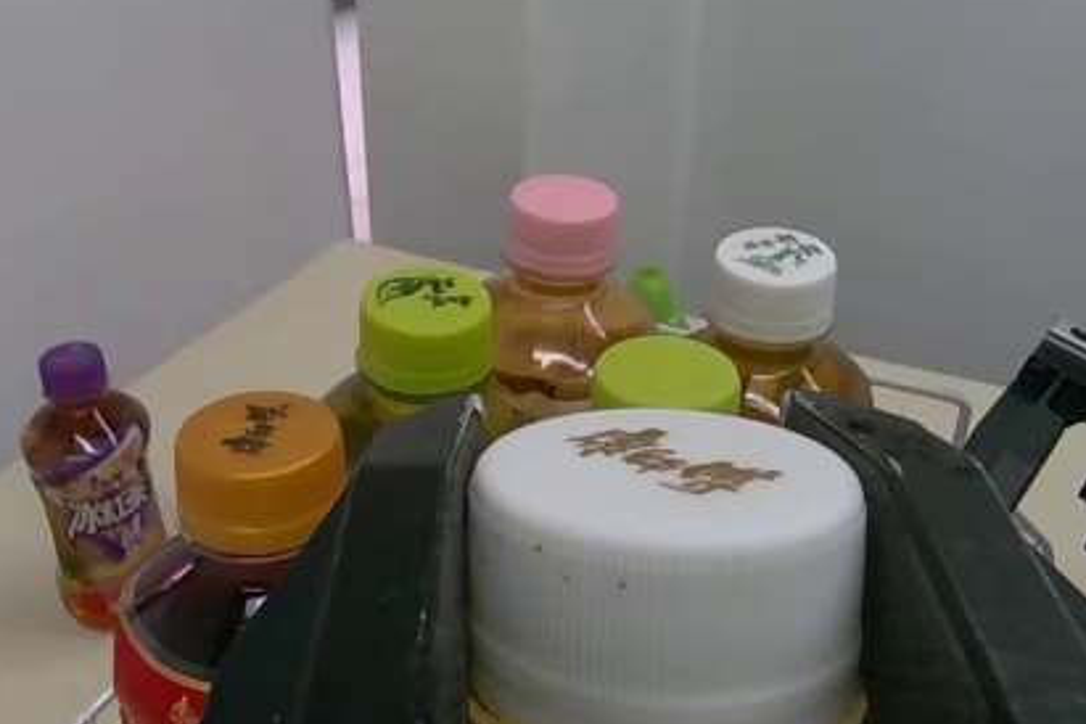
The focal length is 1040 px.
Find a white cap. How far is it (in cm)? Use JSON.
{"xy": [667, 558], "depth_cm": 6.9}
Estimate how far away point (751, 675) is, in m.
0.07
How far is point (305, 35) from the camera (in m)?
0.91
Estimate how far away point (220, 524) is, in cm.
18.2
